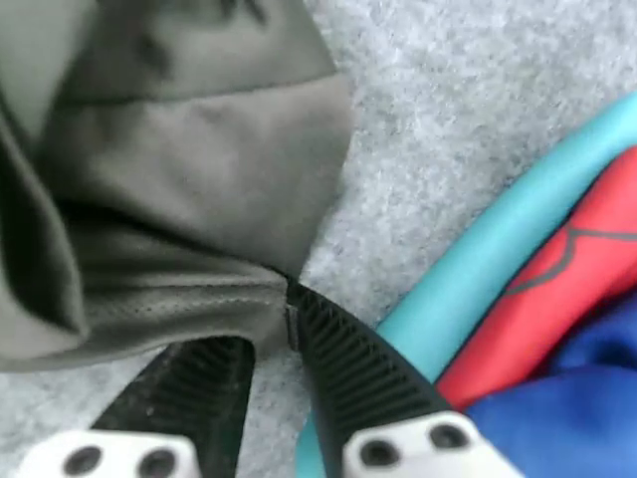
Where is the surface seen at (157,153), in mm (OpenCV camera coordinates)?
(-34, -17, 100)

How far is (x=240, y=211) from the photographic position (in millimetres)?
108

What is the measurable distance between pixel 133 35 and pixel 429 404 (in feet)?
0.311

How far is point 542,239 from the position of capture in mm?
114

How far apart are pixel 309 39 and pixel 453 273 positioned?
6.9 cm

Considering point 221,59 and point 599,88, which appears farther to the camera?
point 599,88

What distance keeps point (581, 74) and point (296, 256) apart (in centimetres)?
9.4

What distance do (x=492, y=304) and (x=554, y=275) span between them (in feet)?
0.057

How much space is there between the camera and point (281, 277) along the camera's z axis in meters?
0.117

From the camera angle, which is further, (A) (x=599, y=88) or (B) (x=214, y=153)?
(A) (x=599, y=88)

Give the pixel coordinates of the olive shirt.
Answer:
(180, 169)

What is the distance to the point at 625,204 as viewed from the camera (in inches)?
4.06

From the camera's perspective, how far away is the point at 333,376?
9.4 centimetres

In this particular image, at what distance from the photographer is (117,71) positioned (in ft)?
0.314

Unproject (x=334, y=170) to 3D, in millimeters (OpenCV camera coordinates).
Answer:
(6, -16, 114)

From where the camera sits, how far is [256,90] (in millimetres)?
103

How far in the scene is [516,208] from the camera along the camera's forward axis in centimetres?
11.7
